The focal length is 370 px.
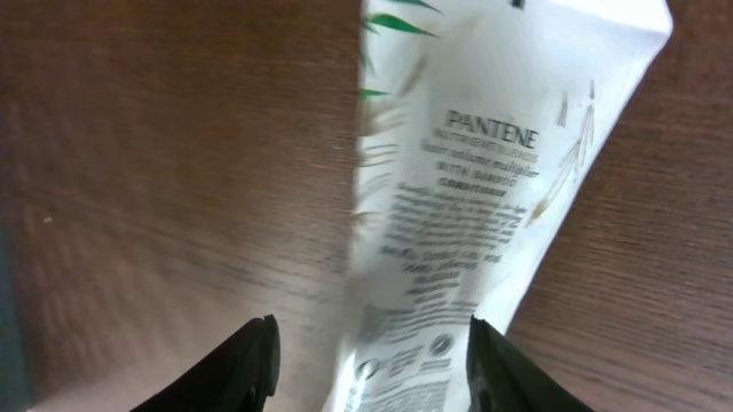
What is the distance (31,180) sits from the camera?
0.266 meters

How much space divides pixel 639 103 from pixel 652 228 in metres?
0.035

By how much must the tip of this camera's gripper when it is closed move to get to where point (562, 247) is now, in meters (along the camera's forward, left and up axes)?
(0.020, -0.062, 0.021)

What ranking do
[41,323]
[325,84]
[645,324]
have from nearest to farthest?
[645,324] < [325,84] < [41,323]

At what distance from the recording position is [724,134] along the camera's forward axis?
3.68 inches

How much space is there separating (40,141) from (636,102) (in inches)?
12.98

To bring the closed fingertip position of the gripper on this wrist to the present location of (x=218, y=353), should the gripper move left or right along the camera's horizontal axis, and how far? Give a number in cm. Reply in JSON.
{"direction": "left", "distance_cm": 2.8}

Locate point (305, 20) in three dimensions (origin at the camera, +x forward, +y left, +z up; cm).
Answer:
(14.1, 2.2, 7.0)

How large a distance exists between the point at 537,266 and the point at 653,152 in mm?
45

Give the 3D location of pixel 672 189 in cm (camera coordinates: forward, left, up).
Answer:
(10.0, -8.4, 0.4)

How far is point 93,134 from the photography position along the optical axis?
0.720ft

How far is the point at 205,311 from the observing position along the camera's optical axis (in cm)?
20.4

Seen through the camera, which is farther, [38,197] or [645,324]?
[38,197]

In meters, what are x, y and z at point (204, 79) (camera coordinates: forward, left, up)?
(0.171, 0.073, 0.058)

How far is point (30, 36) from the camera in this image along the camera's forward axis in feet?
0.755

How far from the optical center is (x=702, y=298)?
0.102 metres

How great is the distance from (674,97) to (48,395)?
18.57 inches

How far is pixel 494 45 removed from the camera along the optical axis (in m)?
0.085

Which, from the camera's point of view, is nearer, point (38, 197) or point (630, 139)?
point (630, 139)

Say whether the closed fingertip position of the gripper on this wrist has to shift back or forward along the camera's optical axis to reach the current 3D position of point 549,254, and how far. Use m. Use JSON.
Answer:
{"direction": "forward", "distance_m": 0.023}

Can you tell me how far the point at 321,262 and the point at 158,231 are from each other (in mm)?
109

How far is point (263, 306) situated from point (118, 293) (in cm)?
12.7

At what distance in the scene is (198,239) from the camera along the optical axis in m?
0.194

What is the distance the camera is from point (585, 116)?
0.319 ft

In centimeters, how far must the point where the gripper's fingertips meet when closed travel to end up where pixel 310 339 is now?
8.5

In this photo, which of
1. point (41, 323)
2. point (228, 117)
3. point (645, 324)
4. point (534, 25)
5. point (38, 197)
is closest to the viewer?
point (534, 25)

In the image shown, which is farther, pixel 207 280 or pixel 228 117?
pixel 207 280
